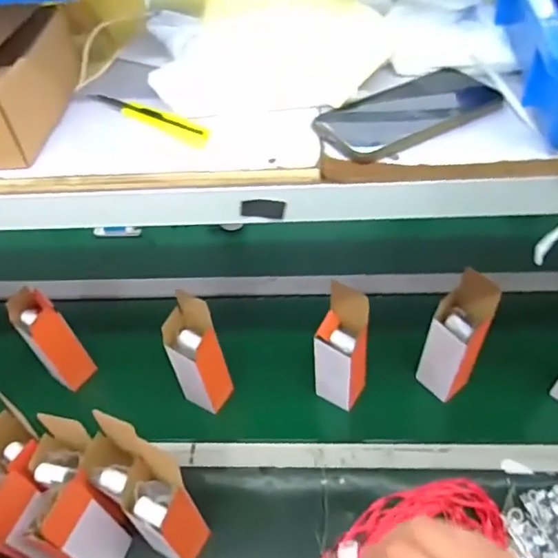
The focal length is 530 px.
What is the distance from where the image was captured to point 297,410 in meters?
1.073

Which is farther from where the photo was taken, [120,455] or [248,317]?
[248,317]

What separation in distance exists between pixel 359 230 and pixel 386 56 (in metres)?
0.624

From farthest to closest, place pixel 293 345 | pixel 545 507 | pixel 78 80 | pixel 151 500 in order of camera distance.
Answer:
pixel 293 345, pixel 545 507, pixel 151 500, pixel 78 80

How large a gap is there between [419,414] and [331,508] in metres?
0.365

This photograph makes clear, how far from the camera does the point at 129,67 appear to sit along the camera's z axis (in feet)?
1.903

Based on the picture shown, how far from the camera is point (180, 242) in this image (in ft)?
4.020

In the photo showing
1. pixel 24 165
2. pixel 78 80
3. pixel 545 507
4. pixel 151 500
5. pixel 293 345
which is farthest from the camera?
pixel 293 345

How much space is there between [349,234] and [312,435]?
422mm

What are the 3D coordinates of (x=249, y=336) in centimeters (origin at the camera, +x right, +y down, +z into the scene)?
(-5.9, 11.7, 107.3)

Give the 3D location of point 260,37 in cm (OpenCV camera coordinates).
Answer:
(-1.8, -23.0, 50.4)

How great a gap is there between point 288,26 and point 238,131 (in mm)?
126

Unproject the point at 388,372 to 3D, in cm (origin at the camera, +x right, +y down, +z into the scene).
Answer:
(22.7, 19.4, 109.6)

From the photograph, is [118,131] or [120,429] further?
[120,429]

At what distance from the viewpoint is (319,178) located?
17.19 inches

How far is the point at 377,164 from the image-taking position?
1.389 ft

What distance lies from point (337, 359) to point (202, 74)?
1.479ft

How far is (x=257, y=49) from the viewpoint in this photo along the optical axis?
0.501 meters

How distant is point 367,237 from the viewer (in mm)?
1107

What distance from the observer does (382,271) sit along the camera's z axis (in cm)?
112.4

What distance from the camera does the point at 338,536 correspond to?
758 millimetres

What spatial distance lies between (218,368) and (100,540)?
0.953 ft

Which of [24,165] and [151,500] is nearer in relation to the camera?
[24,165]
